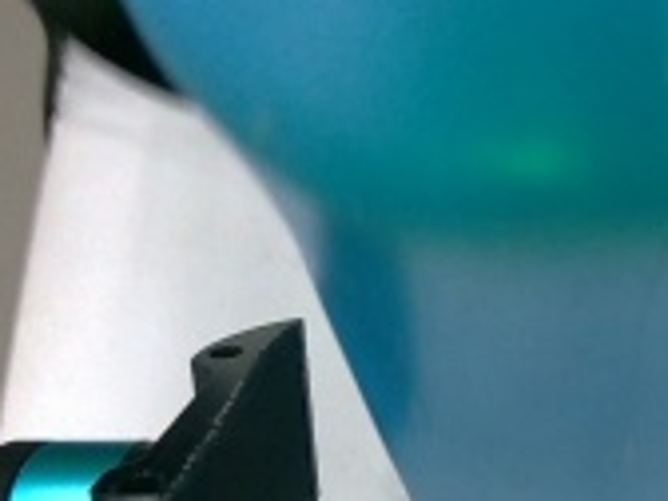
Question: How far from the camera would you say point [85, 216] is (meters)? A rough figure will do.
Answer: 0.32

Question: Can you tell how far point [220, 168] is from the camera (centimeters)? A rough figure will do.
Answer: 32

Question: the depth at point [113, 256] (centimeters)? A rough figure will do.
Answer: 31

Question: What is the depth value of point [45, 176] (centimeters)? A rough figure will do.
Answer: 34

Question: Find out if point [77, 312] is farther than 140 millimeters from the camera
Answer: Yes.

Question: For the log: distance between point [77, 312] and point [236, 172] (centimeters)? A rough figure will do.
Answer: 7

